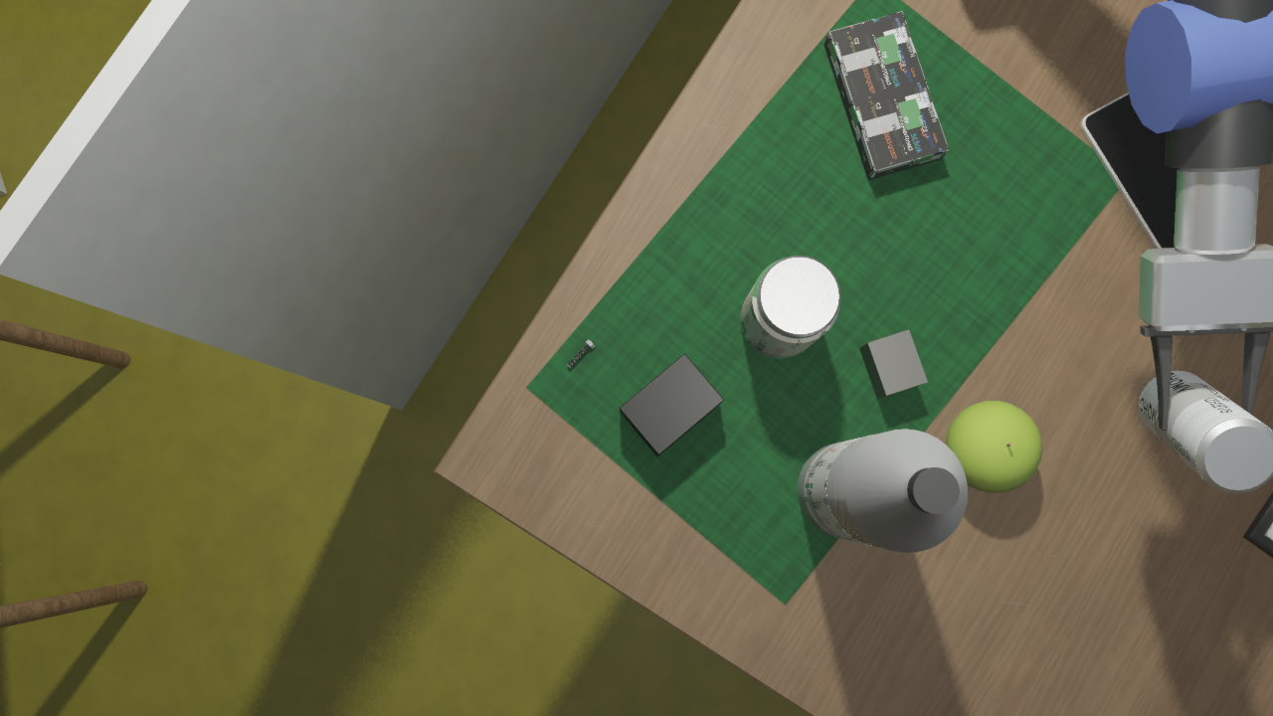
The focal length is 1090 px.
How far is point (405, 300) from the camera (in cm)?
148.0
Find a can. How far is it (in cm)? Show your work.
Location: (1211, 434)
Endpoints: (1186, 462), (1230, 400)
Span in the image = √((1230 − 1186)² + (462 − 400)²) = 76 px
True span ≈ 5.4 cm
Depth = focal length × true span / span in the image = 1090 × 5.4 / 76 = 77.4 cm
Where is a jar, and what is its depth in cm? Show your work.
Location: (790, 306)
Endpoints: (759, 276), (819, 336)
Span in the image = √((819 − 759)² + (336 − 276)²) = 85 px
True span ≈ 7.0 cm
Depth = focal length × true span / span in the image = 1090 × 7.0 / 85 = 89.8 cm
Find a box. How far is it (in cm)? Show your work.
Location: (885, 95)
Endpoints: (862, 23), (909, 168)
Span in the image = √((909 − 862)² + (168 − 23)²) = 152 px
True span ≈ 14.7 cm
Depth = focal length × true span / span in the image = 1090 × 14.7 / 152 = 105.4 cm
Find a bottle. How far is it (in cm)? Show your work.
Location: (885, 490)
Endpoints: (870, 544), (896, 430)
Span in the image = √((896 − 870)² + (544 − 430)²) = 117 px
True span ≈ 8.3 cm
Depth = focal length × true span / span in the image = 1090 × 8.3 / 117 = 77.3 cm
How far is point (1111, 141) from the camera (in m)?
1.046
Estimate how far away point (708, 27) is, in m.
1.903
